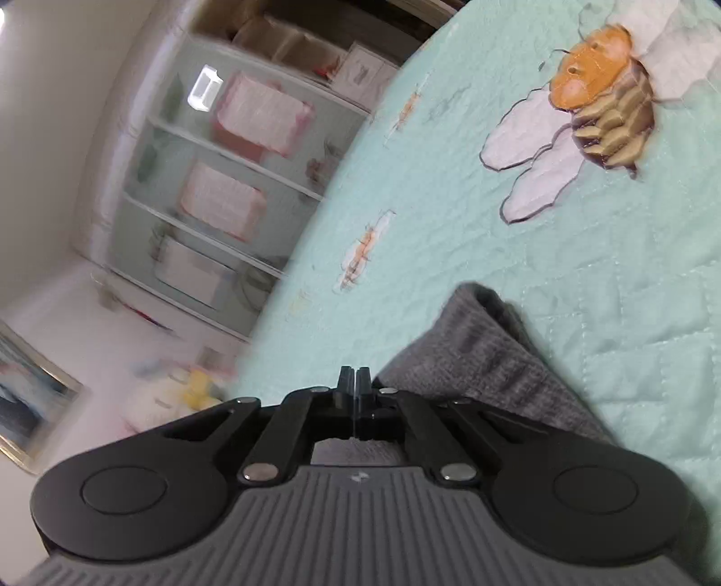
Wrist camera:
depth reading for the bedspread seen at [451, 226]: 9.3in
depth reading for the large embroidered bee seen at [599, 113]: 4.5in
depth reading for the spot at [233, 183]: 87.0in
depth reading for the spot at [106, 267]: 92.7in
depth reading for the spot at [413, 271]: 10.5in
depth reading for the spot at [445, 113]: 15.0in
farthest of the spot at [234, 498] and the spot at [142, 87]: the spot at [142, 87]
the bedspread seen at [451, 226] to the large embroidered bee seen at [599, 113] dist: 5.4in
